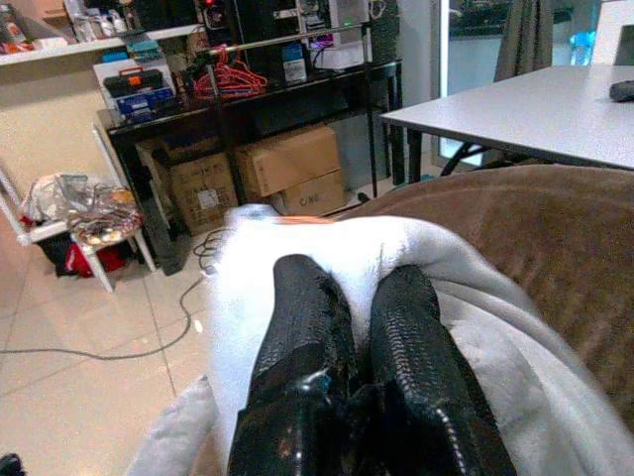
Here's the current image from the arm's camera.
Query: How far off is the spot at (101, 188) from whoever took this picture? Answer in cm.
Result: 171.9 cm
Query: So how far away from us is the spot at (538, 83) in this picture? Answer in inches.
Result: 41.3 in
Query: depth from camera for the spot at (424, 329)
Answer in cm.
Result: 6.6 cm
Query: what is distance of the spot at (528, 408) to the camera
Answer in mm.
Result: 86 mm
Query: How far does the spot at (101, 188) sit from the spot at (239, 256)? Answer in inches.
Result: 72.4 in
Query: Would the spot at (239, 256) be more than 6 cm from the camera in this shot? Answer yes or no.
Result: yes
